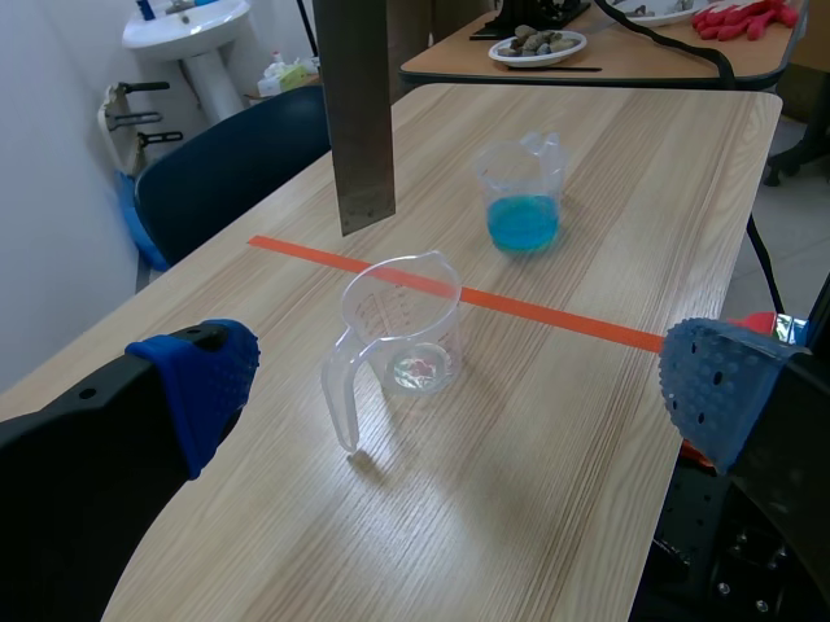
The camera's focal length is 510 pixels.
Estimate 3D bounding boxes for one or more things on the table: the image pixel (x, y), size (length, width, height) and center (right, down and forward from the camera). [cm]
- clear plastic measuring cup: [400, 315]; [13.1, 9.1, 8.6]; [-0.9, 3.4, 39.8] cm

